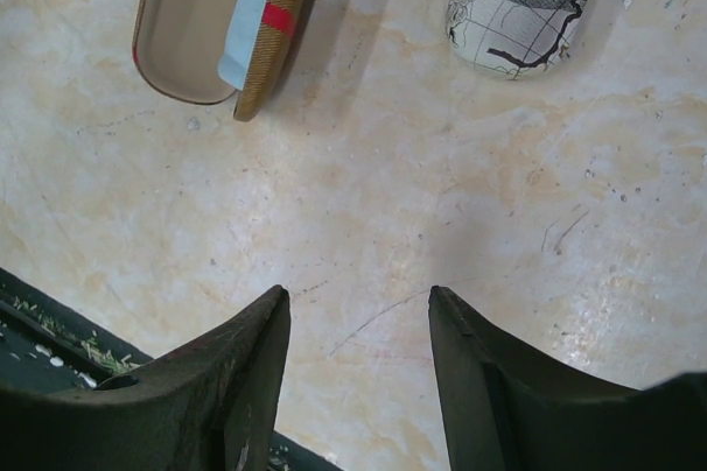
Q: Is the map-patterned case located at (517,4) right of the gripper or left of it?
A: right
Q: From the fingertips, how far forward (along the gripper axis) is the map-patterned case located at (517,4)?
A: 4.9 in
